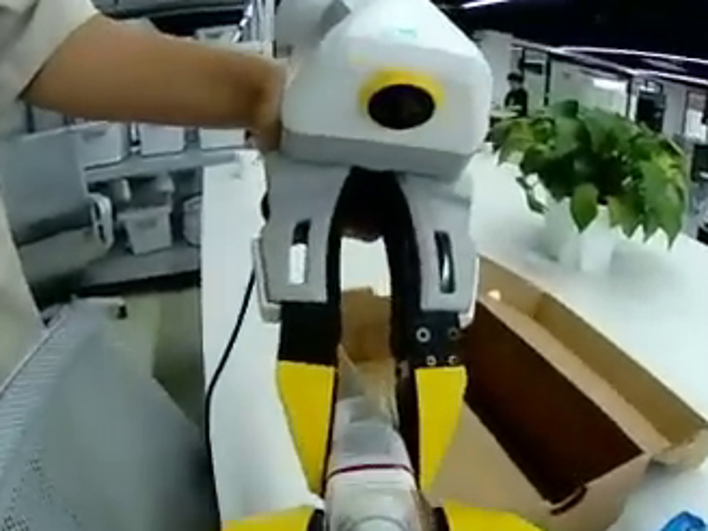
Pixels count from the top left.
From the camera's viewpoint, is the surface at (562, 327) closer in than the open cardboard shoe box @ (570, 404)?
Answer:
No
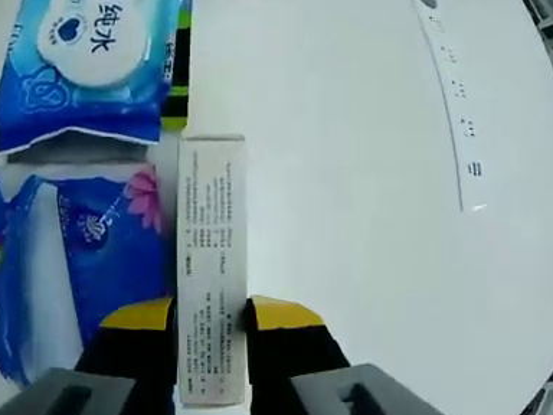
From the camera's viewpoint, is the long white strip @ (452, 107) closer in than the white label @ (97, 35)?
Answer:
No
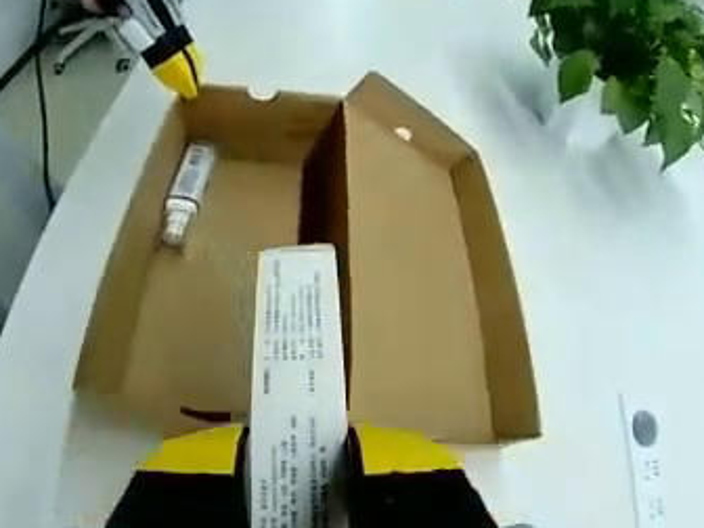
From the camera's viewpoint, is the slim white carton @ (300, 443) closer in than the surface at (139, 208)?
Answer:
Yes
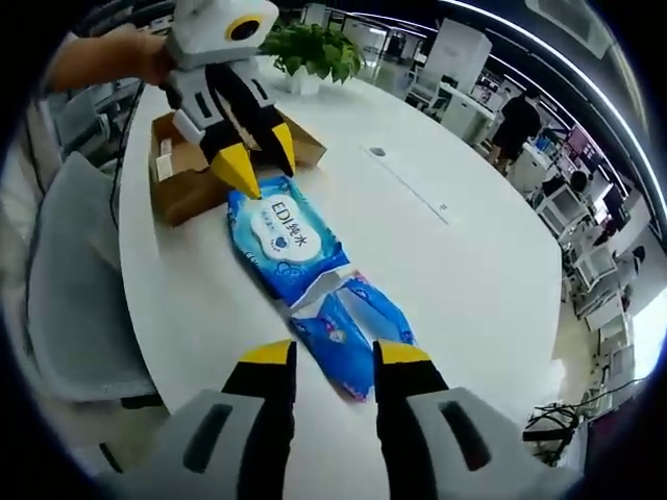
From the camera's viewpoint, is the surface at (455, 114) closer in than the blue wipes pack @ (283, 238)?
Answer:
No
